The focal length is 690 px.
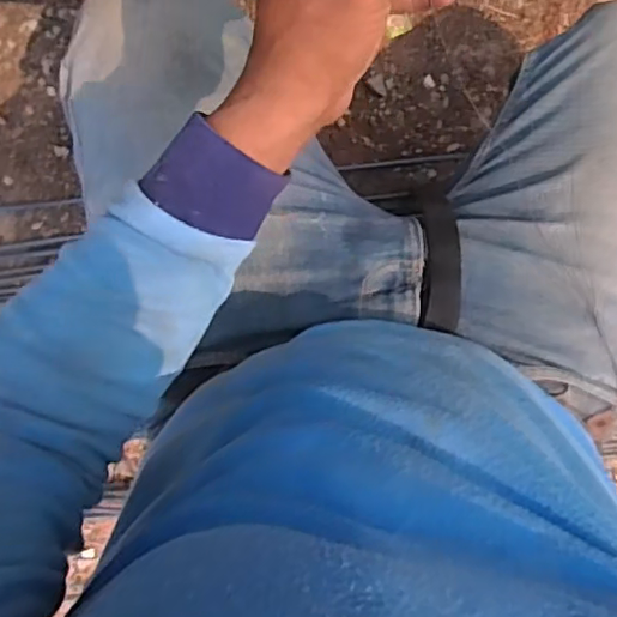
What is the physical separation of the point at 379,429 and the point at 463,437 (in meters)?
0.04

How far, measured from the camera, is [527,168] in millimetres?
505

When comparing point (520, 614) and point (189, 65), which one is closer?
point (520, 614)

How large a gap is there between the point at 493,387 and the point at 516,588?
0.497 feet

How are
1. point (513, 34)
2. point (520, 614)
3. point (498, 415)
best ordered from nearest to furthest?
point (520, 614) < point (498, 415) < point (513, 34)

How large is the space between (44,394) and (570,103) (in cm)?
40.8

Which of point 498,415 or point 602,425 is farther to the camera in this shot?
point 602,425

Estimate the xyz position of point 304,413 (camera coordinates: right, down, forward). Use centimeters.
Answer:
(-0.1, 4.8, 35.7)

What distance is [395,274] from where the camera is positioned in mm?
486

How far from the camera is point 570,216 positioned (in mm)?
480

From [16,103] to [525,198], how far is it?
557 millimetres

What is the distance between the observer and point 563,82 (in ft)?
1.66

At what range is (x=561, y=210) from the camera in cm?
48.4

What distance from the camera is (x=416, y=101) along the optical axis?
0.72 meters

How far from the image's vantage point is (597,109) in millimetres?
484

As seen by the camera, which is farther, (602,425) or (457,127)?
(457,127)

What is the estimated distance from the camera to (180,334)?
34.5cm

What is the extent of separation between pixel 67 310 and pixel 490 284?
285mm

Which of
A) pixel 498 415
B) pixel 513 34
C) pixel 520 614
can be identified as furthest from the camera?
pixel 513 34

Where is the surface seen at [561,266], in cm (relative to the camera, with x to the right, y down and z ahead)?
(18.0, -3.2, 48.3)

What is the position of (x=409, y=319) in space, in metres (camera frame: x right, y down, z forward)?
(0.069, 0.004, 0.470)

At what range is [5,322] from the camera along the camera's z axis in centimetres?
32.3

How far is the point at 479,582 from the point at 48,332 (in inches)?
8.06
